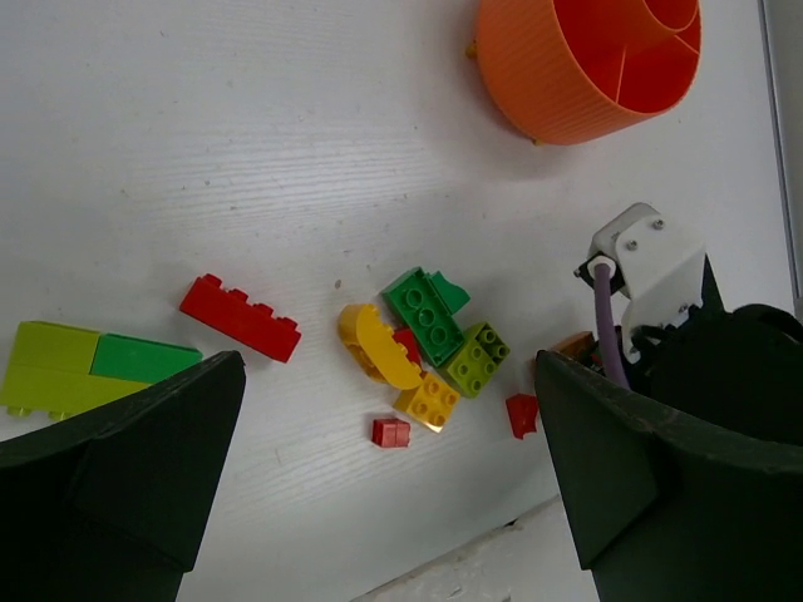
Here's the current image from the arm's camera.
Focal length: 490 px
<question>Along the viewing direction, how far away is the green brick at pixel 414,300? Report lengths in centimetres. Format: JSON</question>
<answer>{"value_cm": 33.7}</answer>
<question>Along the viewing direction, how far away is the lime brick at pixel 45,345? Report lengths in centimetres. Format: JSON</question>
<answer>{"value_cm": 22.2}</answer>
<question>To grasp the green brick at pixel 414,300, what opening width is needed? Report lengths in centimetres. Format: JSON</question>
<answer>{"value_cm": 2.9}</answer>
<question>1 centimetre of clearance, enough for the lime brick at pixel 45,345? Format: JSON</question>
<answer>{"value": false}</answer>
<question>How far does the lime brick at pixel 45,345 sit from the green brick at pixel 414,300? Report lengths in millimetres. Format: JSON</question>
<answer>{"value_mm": 207}</answer>
